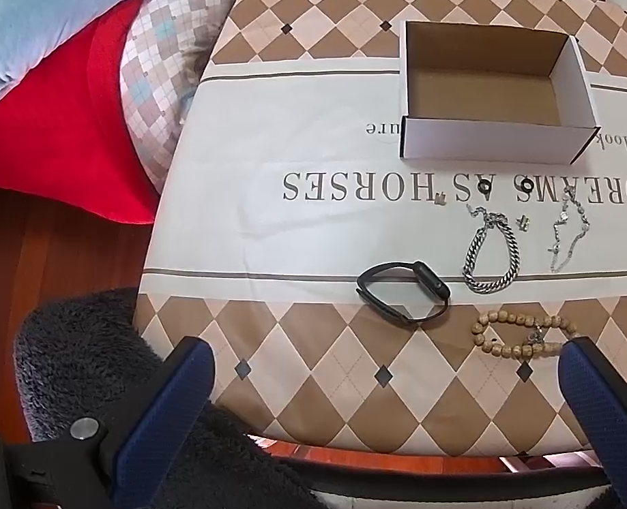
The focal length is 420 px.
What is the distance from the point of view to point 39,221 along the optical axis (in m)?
1.001

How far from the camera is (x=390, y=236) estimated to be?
37.3 centimetres

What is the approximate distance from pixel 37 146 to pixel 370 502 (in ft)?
2.261

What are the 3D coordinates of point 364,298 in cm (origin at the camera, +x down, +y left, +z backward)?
(3.7, -4.3, -35.4)

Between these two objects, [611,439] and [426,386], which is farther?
[426,386]

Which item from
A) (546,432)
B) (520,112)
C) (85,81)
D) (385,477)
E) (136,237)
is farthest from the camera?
(136,237)

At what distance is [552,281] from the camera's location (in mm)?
336

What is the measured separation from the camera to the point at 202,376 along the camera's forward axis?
0.359ft

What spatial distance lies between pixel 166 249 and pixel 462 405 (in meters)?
0.312

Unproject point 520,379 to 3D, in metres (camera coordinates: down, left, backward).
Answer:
(0.112, -0.173, -0.319)

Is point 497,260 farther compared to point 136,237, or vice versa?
point 136,237

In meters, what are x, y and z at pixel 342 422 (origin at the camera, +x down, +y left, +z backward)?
(0.142, -0.021, -0.335)

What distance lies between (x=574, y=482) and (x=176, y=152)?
542 millimetres

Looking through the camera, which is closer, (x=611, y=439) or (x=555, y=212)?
(x=611, y=439)

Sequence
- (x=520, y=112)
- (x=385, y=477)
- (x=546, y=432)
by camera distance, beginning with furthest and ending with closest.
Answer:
(x=520, y=112) > (x=385, y=477) > (x=546, y=432)

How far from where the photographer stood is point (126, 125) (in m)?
0.498

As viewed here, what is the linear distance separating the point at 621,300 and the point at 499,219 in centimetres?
14.9

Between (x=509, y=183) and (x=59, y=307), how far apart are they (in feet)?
1.470

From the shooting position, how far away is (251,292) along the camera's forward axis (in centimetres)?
37.9

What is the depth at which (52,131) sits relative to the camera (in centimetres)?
53.5

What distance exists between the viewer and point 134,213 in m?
0.681

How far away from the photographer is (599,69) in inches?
15.20

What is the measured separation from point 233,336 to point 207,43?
40.2 centimetres
